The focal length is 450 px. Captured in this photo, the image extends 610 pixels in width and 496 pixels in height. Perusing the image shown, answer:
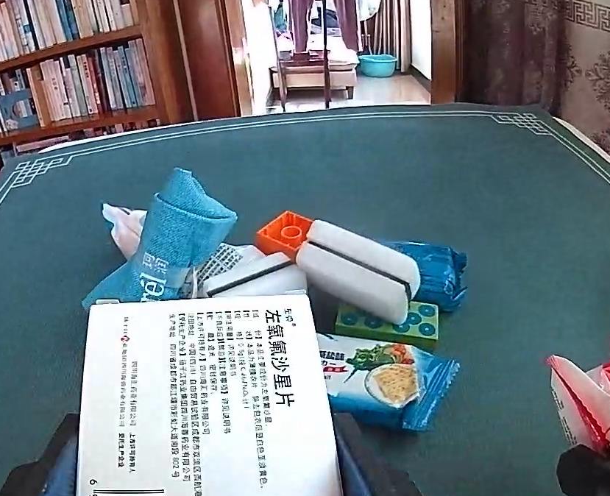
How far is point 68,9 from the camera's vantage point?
1086mm

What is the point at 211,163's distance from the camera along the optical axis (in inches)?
18.22

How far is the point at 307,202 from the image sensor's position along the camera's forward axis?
0.395 m

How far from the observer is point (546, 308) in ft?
0.935

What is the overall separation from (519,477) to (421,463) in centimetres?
5.4

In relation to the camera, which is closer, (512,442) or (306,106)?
(512,442)

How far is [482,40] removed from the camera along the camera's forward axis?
91.9 centimetres

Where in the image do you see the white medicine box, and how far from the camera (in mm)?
(209, 470), 93 mm

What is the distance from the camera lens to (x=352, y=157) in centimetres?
46.6

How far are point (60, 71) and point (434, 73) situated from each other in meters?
1.113

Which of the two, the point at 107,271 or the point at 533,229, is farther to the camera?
the point at 533,229

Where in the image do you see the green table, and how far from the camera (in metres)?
(503, 169), 0.449 metres

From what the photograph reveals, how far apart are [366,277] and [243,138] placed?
1.094 ft

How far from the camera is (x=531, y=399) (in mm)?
226

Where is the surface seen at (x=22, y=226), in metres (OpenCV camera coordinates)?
(-0.277, -0.029, 0.389)

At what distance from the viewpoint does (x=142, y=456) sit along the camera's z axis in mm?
92

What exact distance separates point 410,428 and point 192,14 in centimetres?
138.7

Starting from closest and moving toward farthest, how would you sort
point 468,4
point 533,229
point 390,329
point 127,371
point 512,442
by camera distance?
point 127,371 < point 512,442 < point 390,329 < point 533,229 < point 468,4

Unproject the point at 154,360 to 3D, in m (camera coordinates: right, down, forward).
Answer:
(-0.038, 0.029, 0.109)
